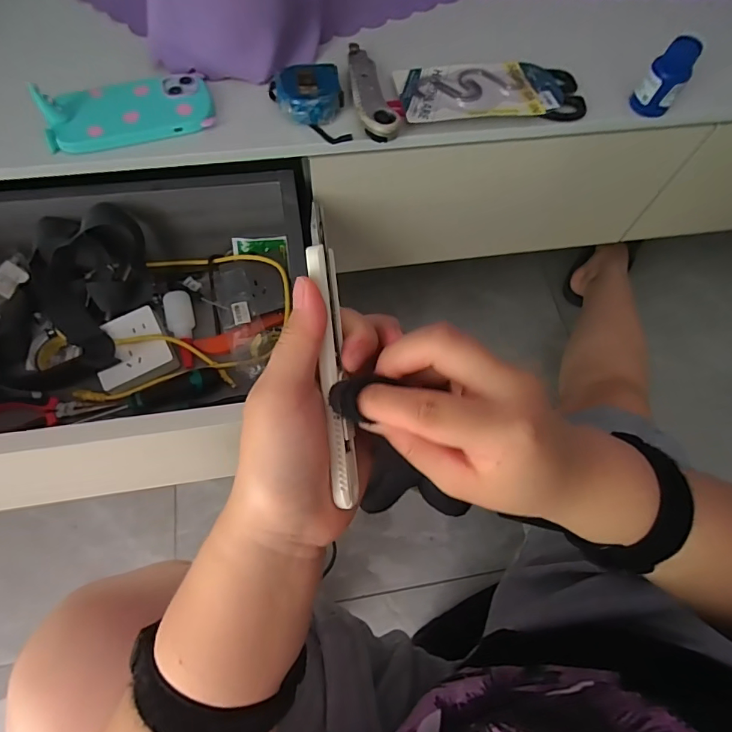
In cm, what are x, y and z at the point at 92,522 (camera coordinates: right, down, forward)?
(-44.6, 25.5, 73.1)

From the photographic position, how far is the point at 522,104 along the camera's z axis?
1.570 ft

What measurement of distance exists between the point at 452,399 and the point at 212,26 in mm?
495

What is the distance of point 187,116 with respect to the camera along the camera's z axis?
0.463 m

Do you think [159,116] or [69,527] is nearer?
[159,116]

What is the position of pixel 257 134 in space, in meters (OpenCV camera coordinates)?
(-0.120, -0.258, 0.499)

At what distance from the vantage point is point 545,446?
189 mm

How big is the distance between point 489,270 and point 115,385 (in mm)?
716

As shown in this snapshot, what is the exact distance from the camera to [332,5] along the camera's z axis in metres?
0.509

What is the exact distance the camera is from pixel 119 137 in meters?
0.450

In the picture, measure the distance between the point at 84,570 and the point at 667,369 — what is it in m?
1.187

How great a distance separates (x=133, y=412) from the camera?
532 mm

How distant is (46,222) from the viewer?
20.24 inches

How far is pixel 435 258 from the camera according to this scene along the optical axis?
3.099 ft

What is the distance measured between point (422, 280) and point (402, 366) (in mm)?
795

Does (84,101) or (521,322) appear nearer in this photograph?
(84,101)

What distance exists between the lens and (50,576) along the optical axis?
70.1cm

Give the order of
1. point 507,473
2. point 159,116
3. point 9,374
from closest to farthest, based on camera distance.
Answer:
1. point 507,473
2. point 159,116
3. point 9,374

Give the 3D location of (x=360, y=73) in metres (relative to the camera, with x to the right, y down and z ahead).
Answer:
(-0.006, -0.316, 0.485)

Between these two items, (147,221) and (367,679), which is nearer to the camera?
(367,679)

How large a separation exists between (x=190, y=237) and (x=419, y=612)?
66.2cm

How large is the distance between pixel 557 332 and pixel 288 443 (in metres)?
0.803

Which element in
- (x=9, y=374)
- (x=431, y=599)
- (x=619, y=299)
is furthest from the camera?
(x=619, y=299)
